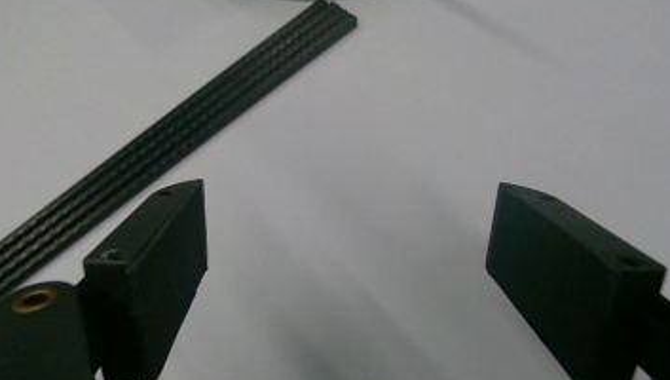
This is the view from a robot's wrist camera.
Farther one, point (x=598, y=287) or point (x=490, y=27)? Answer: point (x=490, y=27)
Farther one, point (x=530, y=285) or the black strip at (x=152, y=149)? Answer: the black strip at (x=152, y=149)
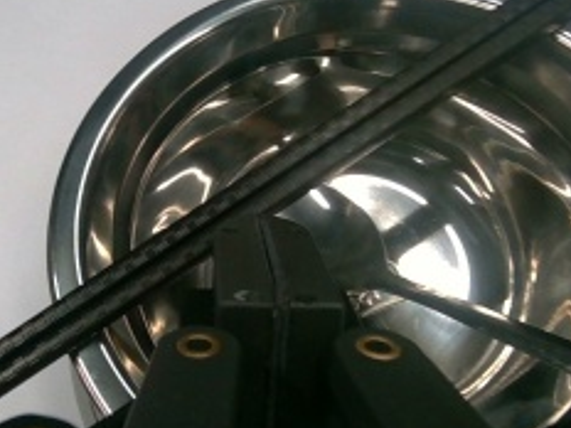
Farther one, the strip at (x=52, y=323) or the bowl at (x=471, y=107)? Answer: the bowl
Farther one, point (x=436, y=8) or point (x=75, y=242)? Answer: point (x=436, y=8)
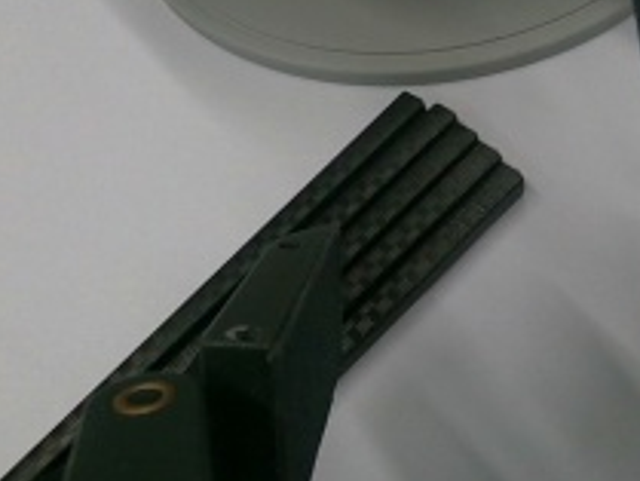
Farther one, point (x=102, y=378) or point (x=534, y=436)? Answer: point (x=102, y=378)
